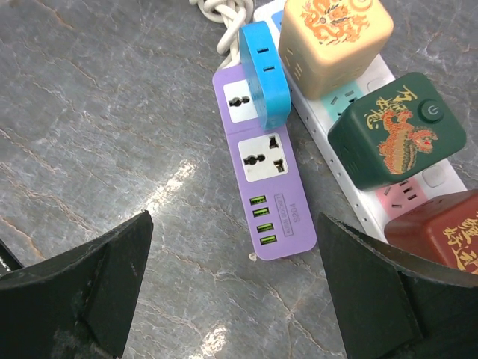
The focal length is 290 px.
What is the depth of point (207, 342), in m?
0.24
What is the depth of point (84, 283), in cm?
8.5
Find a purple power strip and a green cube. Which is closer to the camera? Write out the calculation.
Purple power strip: pixel (281, 206), depth ≈ 22.5 cm
Green cube: pixel (399, 130), depth ≈ 17.3 cm
Compare the depths: 17.3 < 22.5
Closer: green cube
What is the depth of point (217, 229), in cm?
25.5
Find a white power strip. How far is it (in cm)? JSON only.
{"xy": [438, 179], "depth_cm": 22.3}
